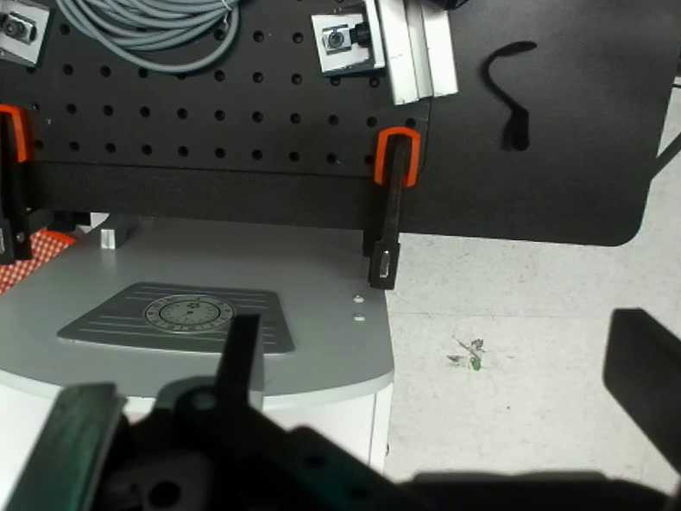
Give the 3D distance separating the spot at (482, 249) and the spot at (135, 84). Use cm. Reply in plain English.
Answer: A straight line from the spot at (482, 249) to the spot at (135, 84) would be 87.4 centimetres long.
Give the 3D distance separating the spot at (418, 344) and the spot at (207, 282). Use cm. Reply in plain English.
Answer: A straight line from the spot at (418, 344) to the spot at (207, 282) would be 85.9 centimetres long.
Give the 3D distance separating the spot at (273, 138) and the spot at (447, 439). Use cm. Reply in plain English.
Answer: A straight line from the spot at (273, 138) to the spot at (447, 439) would be 104.4 centimetres long.
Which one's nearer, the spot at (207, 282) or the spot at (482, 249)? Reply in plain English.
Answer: Depth-wise, of the spot at (207, 282) and the spot at (482, 249), the nearer is the spot at (207, 282).
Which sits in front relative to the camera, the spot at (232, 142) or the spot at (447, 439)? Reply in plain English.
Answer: Comparing the spot at (232, 142) and the spot at (447, 439), the smaller distance from the camera belongs to the spot at (232, 142).
